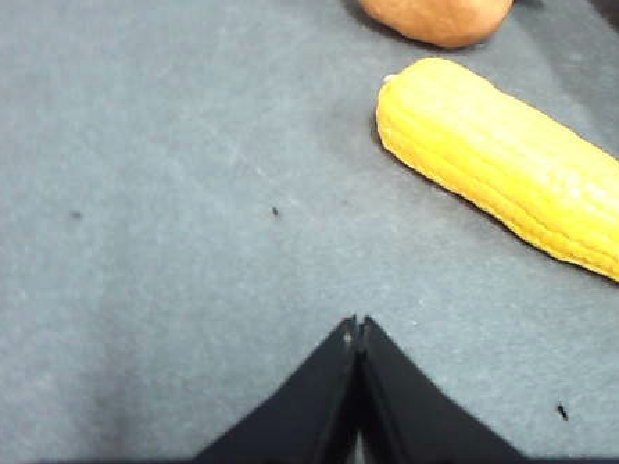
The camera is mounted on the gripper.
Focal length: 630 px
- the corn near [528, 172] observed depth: 226 mm
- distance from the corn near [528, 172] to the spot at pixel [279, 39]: 169 mm
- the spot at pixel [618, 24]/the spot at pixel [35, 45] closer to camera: the spot at pixel [35, 45]
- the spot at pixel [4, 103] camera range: 284 mm
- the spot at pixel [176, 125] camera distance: 282 mm
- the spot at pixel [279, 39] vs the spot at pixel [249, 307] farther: the spot at pixel [279, 39]
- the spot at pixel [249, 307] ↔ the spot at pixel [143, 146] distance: 95 mm
